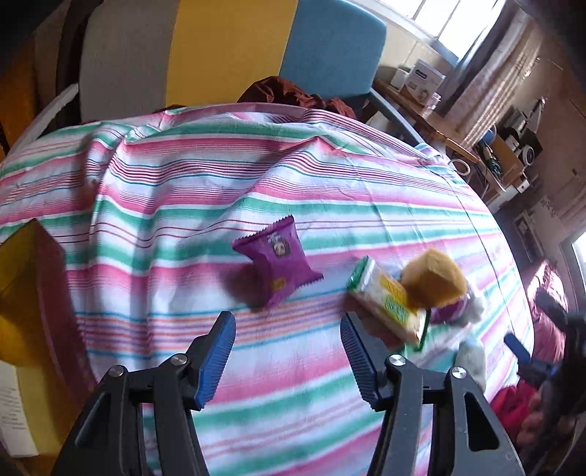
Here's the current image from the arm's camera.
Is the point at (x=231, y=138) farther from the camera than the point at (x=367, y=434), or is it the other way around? the point at (x=231, y=138)
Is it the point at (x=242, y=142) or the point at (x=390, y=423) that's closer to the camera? the point at (x=390, y=423)
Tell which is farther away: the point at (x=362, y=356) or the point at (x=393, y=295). the point at (x=393, y=295)
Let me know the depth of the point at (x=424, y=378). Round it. 6 cm
